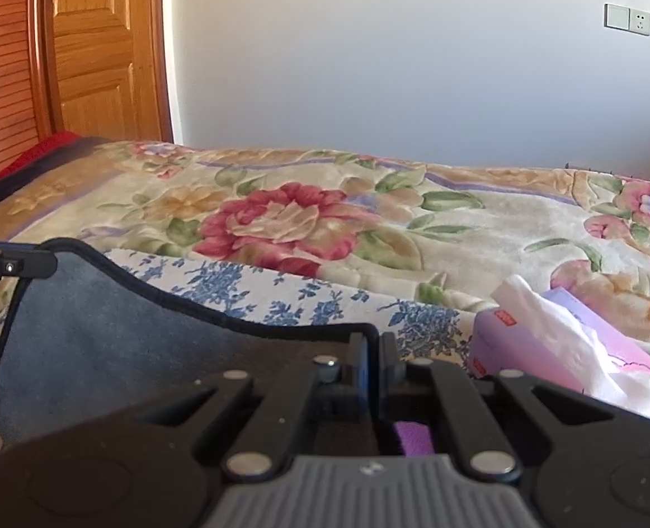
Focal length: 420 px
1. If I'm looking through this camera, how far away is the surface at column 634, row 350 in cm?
21.5
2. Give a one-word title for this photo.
Bedroom
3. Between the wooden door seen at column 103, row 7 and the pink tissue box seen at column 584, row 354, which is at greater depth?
wooden door
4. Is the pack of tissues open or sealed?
Open, with tissue sticking out
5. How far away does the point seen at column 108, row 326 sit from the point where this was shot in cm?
22.1
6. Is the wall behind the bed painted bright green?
No, the wall is a plain pale grey-white.
